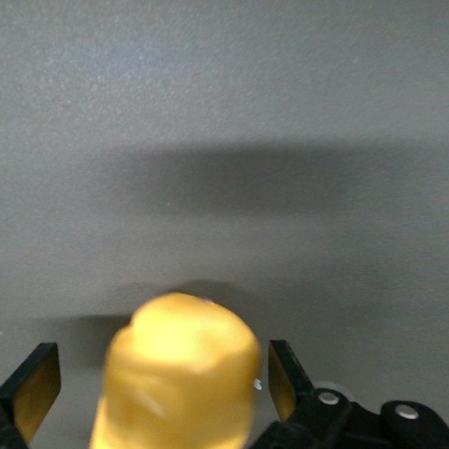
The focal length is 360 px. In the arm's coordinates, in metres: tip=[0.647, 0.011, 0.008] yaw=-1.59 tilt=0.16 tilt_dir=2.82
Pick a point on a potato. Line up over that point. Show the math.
Potato: at (181, 375)
Going straight down, the gripper lands at: (165, 365)
Error right in the picture ≈ 0.009 m
Error up in the picture ≈ 0.015 m (measured in the arm's xy plane; from this camera angle, the point appears below the landing spot)
Picture right, in the arm's axes = (cos(yaw), sin(yaw)) = (cos(-1.59), sin(-1.59)) = (-0.019, -1.000)
Picture up, in the arm's axes = (-sin(yaw), cos(yaw)) = (1.000, -0.019)
Move = error right × picture right + error up × picture up = 0.009 × (-0.019, -1.000) + 0.015 × (1.000, -0.019) = (0.015, -0.009) m
Goal = tip + move = (0.647, 0.011) + (0.015, -0.009) = (0.662, 0.002) m
Length of the move = √(0.015² + (-0.009)²) = 0.017 m
Lined up before moving (within 0.02 m)? 0.017 < 0.02, so yes
